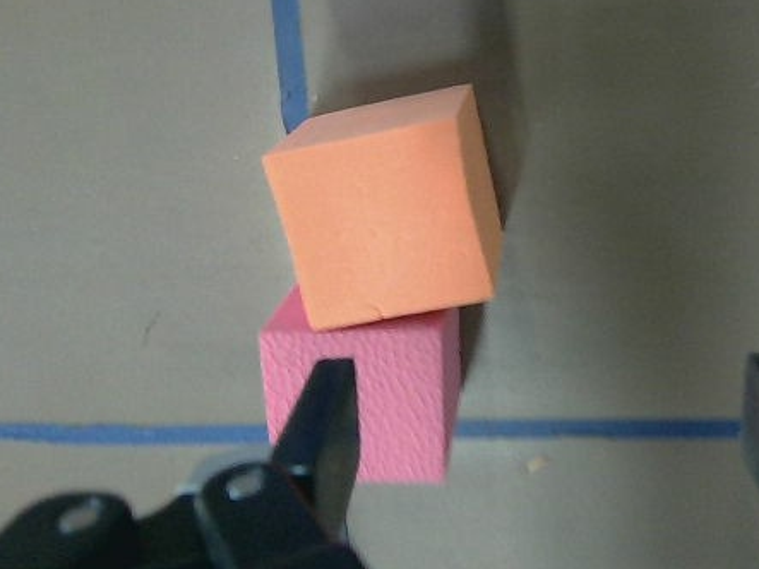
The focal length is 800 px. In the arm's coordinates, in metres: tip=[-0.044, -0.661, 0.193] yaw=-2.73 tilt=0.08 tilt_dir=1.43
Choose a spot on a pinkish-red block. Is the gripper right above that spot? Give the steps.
Pinkish-red block: at (405, 357)
Spot straight below the gripper: (549, 185)
Gap right in the picture ≈ -0.047 m
Gap up in the picture ≈ -0.042 m
Picture right, in the arm's axes = (cos(yaw), sin(yaw)) = (cos(-2.73), sin(-2.73)) = (-0.916, -0.400)
Picture up, in the arm's axes = (-sin(yaw), cos(yaw)) = (0.400, -0.916)
Move = gap right × picture right + gap up × picture up = -0.047 × (-0.916, -0.400) + (-0.042) × (0.400, -0.916) = (0.026, 0.057) m
New position = tip + move = (-0.044, -0.661) + (0.026, 0.057) = (-0.018, -0.604) m
Distance to move = √(0.026² + 0.057²) = 0.063 m
Lined up (within 0.02 m)? 0.063 ≥ 0.02, so no
